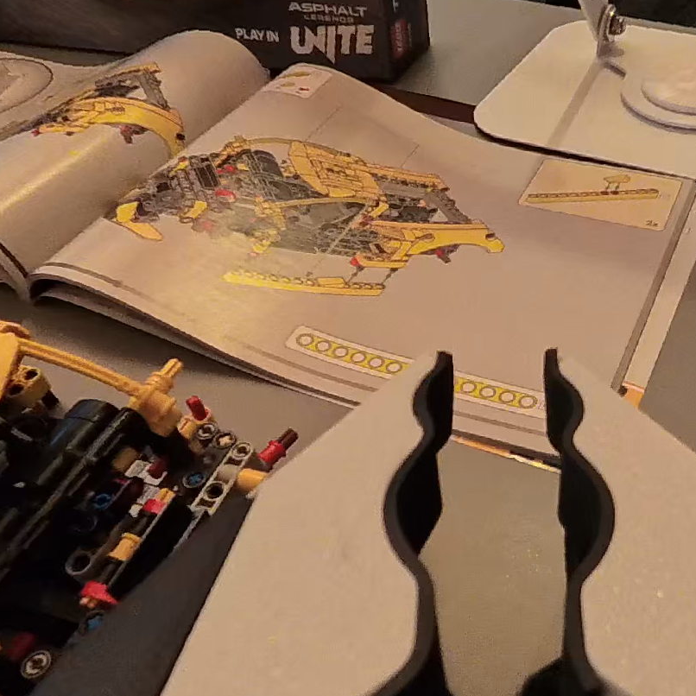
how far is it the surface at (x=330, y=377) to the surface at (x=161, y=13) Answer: Approximately 12.8in.
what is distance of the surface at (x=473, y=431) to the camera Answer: Approximately 9.9in.
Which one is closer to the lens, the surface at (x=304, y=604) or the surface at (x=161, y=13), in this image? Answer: The surface at (x=304, y=604).
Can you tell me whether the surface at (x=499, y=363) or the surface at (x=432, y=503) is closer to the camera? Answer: The surface at (x=432, y=503).
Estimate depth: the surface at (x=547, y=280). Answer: Approximately 12.0in.
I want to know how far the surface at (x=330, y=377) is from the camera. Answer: Approximately 11.2in.
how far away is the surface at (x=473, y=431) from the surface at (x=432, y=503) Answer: Approximately 5.9in.
